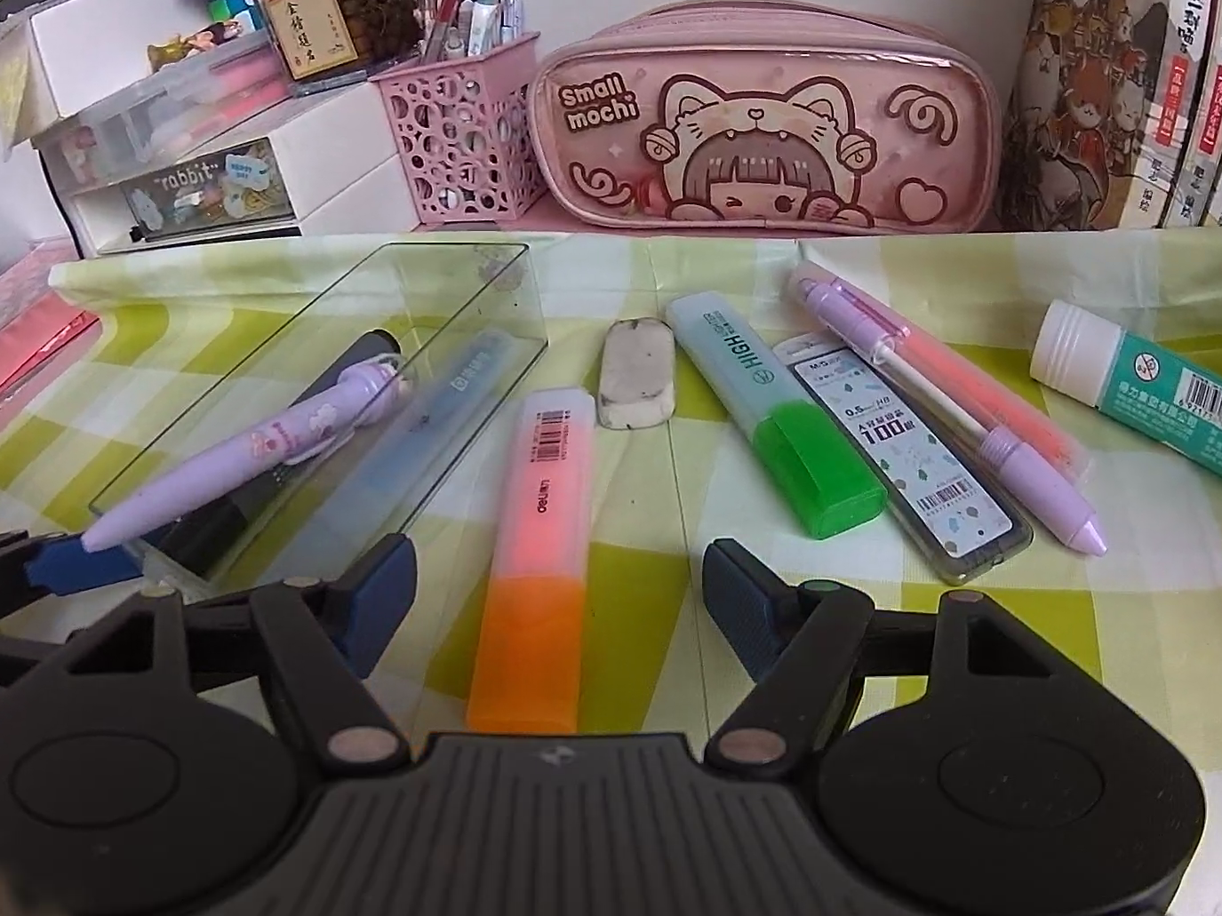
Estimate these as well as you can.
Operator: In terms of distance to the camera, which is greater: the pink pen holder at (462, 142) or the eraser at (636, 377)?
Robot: That's the pink pen holder.
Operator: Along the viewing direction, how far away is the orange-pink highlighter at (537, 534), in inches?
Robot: 6.6 in.
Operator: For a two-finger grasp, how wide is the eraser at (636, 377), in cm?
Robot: Something like 2.7 cm.
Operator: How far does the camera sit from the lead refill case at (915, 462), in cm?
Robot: 17.2 cm.
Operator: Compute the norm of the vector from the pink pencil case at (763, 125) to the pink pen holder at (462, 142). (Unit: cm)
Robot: My estimate is 17.1 cm.
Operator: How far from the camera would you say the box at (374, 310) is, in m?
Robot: Around 0.321 m.
